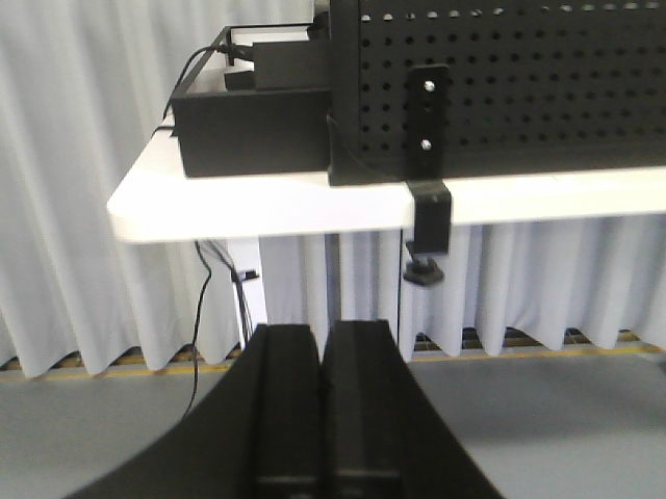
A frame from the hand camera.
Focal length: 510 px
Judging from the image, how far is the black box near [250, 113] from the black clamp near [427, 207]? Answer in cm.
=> 16 centimetres
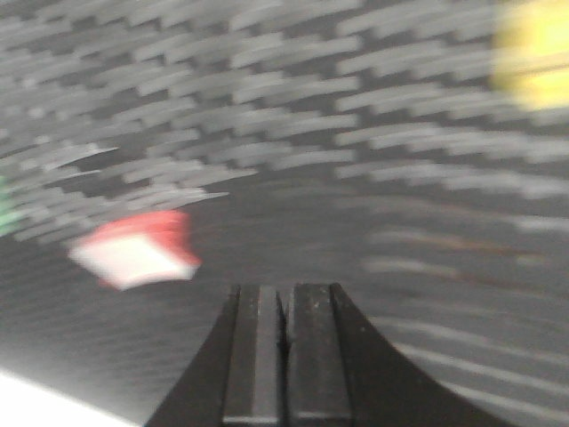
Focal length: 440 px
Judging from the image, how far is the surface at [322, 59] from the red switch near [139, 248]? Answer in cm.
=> 14 centimetres
